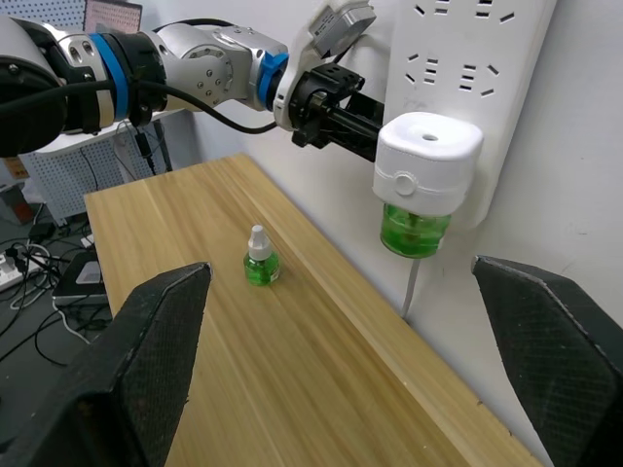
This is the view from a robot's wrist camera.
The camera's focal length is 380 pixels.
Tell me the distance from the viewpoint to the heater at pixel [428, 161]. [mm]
approximately 215 millimeters
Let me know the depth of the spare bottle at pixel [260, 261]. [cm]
approximately 44.6 centimeters
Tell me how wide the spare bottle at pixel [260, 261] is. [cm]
approximately 3.9 centimeters
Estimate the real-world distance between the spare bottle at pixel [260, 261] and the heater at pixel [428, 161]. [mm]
approximately 273 millimeters
